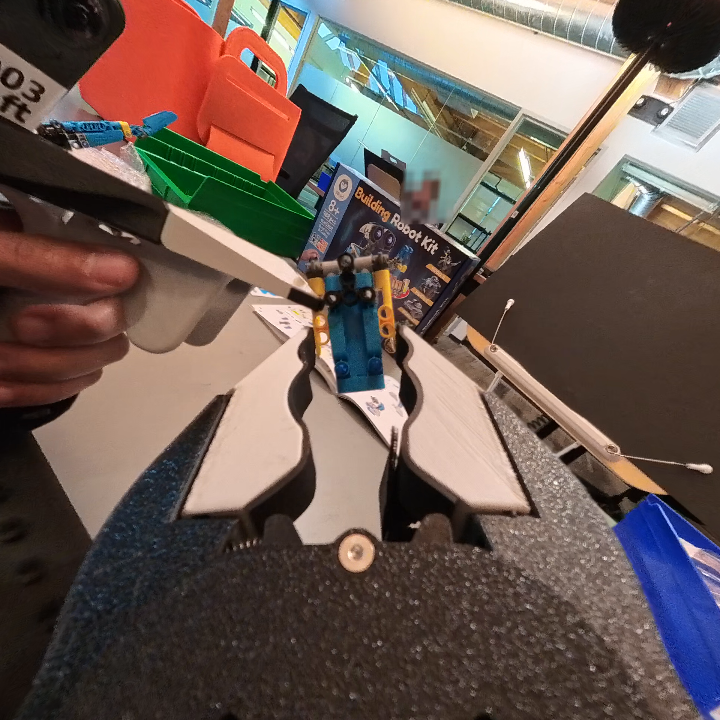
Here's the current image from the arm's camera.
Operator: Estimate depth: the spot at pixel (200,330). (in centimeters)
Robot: around 16.1 cm
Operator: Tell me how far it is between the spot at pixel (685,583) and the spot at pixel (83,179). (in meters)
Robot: around 0.560 m
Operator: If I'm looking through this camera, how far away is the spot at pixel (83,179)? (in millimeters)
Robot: around 98 mm
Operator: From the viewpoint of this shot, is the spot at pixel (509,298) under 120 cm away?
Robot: yes
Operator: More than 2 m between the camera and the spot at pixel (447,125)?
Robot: yes
